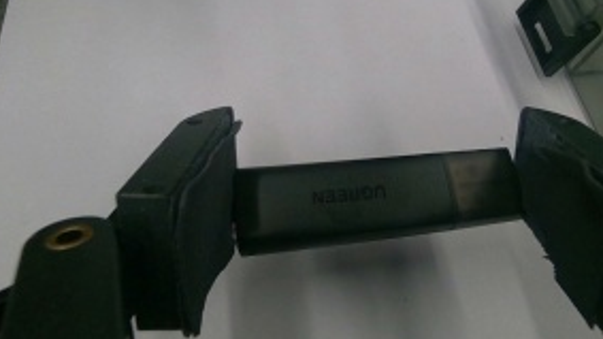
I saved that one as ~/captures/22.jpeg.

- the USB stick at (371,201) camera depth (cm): 8.6
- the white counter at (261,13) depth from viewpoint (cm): 15.6
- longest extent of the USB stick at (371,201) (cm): 5.4
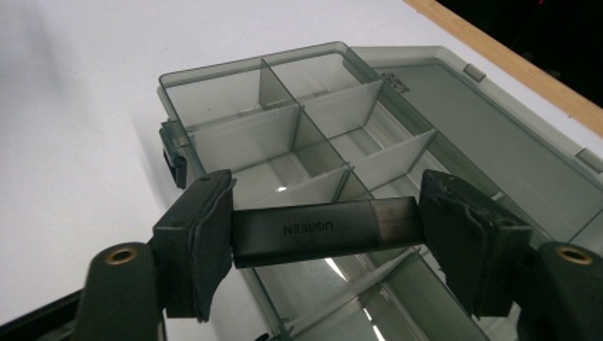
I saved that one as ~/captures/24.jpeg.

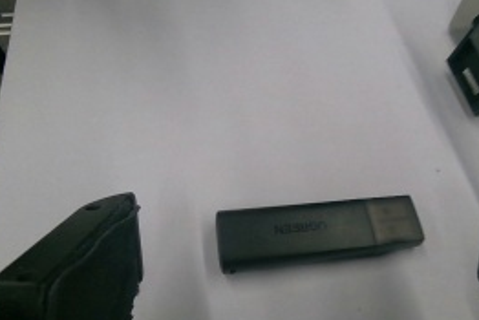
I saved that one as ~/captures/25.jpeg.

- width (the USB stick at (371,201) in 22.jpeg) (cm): 1.5
